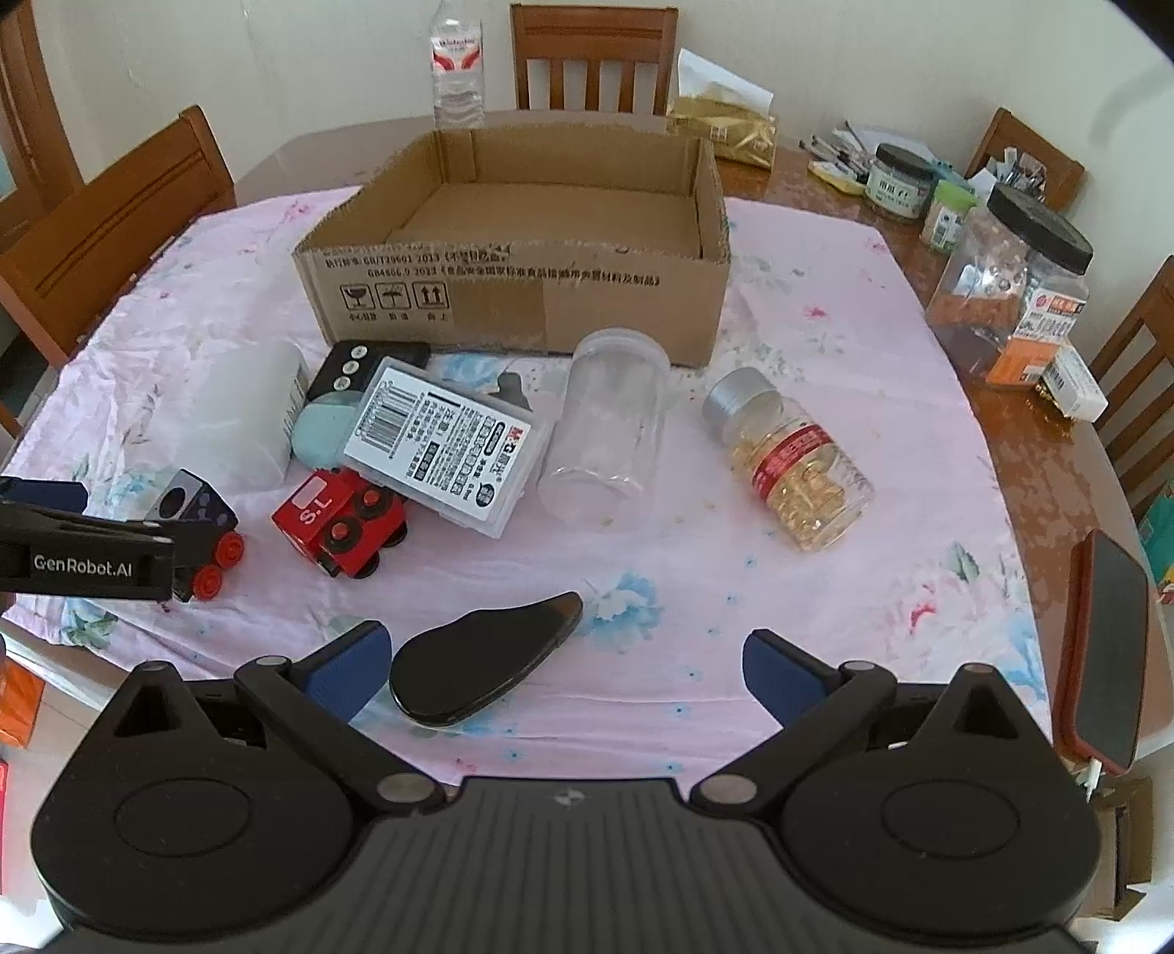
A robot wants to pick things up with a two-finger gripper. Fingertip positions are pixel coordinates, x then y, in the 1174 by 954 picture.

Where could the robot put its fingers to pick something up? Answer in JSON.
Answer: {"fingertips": [[537, 409], [690, 426]]}

